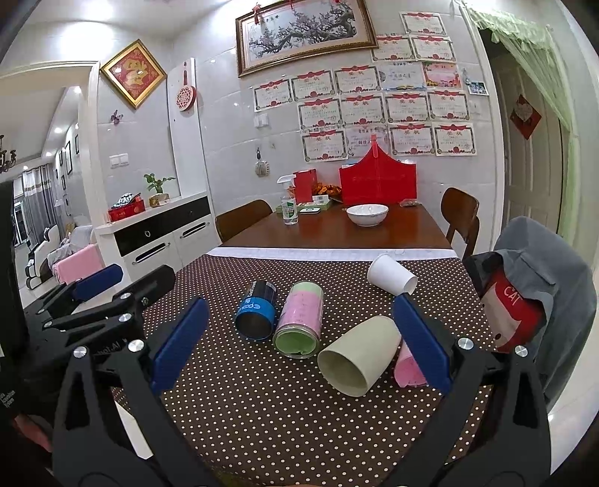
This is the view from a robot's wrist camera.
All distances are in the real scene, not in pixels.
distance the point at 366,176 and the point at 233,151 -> approximately 88.6 cm
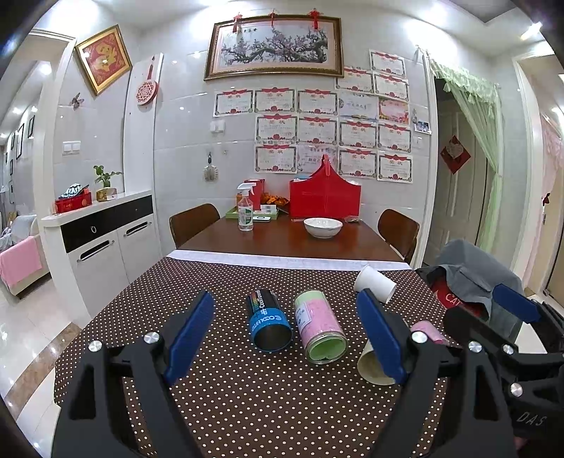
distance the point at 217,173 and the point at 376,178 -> approximately 97.7 cm
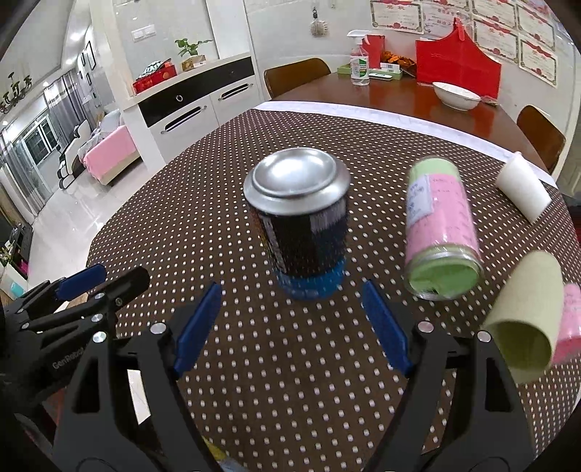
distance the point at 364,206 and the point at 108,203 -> approximately 239.9 cm
